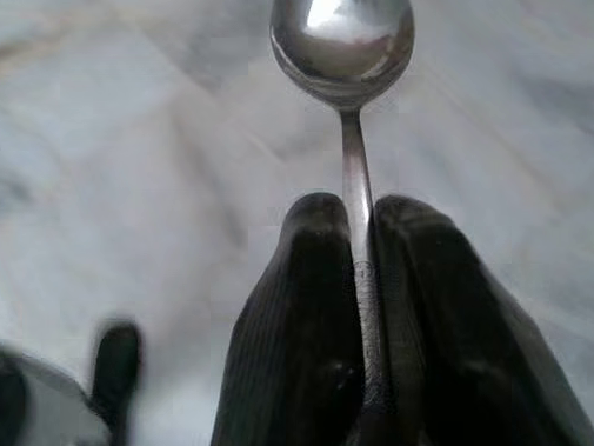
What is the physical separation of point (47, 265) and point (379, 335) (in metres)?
0.71

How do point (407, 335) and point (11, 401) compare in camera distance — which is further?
point (11, 401)

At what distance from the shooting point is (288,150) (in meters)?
0.68

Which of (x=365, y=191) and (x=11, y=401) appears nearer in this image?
(x=365, y=191)

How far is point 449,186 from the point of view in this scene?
0.67 m

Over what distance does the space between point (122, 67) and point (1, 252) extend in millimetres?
342

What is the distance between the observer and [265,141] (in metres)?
0.68

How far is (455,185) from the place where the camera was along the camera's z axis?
0.67m

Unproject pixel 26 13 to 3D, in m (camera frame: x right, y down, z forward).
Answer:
(-0.474, -0.367, 0.798)

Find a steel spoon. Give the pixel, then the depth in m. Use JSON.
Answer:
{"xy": [344, 7], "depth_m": 0.118}

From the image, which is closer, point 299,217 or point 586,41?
point 299,217

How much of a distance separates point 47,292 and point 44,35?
1.461 ft

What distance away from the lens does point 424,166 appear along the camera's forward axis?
676 millimetres

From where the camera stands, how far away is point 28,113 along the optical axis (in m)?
0.76

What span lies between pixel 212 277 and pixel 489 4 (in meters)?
0.64

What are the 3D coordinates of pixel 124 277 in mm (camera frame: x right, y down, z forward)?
(-244, 76, 665)

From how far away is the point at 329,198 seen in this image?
0.285ft

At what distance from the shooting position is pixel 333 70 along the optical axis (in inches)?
4.69
